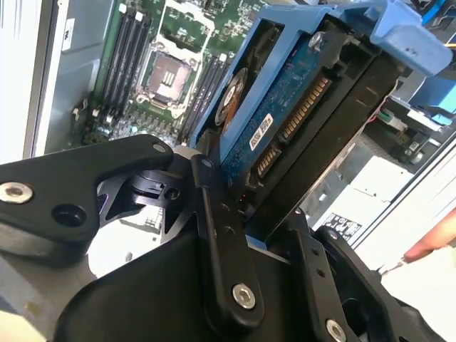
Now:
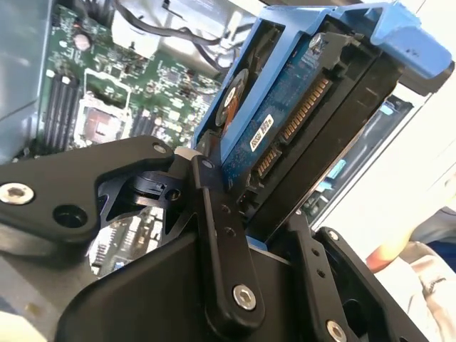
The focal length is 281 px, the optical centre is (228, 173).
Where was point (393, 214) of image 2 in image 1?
out of view
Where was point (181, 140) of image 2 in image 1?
hidden
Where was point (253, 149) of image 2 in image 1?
moved
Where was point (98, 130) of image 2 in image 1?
[164, 80]
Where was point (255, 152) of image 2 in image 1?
moved
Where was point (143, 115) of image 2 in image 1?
[216, 62]
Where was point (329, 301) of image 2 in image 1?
on the gripper
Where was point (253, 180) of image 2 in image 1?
moved
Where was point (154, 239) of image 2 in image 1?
hidden
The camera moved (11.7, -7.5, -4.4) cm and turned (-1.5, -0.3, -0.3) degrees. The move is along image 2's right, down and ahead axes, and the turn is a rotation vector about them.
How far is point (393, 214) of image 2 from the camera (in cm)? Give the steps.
Same point in image 1: out of view, so can't triangulate
Estimated depth ≈ 58.1 cm
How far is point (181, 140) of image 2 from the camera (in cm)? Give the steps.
Same point in image 1: hidden, so can't triangulate
Estimated depth ≈ 45.7 cm
